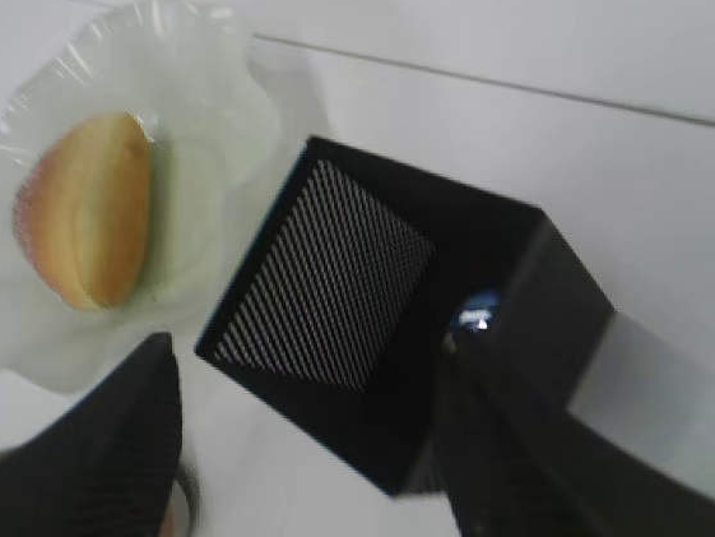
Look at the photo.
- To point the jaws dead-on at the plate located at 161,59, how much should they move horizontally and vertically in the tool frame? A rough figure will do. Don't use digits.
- Eight centimetres to the left; one centimetre up.
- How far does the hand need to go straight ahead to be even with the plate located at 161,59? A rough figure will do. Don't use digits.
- Twenty-seven centimetres.
